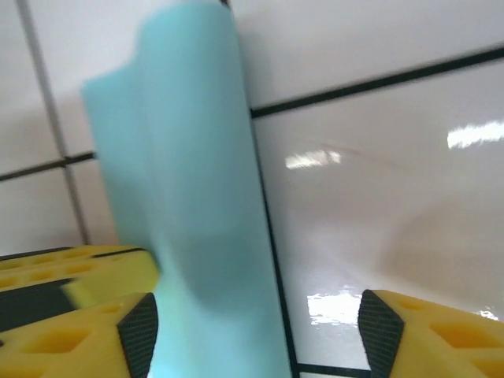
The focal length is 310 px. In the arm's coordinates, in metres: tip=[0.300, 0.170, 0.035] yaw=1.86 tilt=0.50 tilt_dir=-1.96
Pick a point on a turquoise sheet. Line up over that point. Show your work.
Turquoise sheet: at (219, 340)
Where the gripper would land: (286, 272)
Gap right in the picture ≈ -0.020 m
Gap up in the picture ≈ -0.022 m
Picture right, in the arm's axes = (cos(yaw), sin(yaw)) = (cos(1.86), sin(1.86)) = (-0.285, 0.958)
Picture up, in the arm's axes = (-sin(yaw), cos(yaw)) = (-0.958, -0.285)
Move = gap right × picture right + gap up × picture up = -0.020 × (-0.285, 0.958) + (-0.022) × (-0.958, -0.285) = (0.027, -0.013) m
Goal = tip + move = (0.300, 0.170) + (0.027, -0.013) = (0.327, 0.157) m
Length of the move = √(0.027² + (-0.013)²) = 0.030 m
Lined up before moving (within 0.02 m)? 0.030 ≥ 0.02, so no
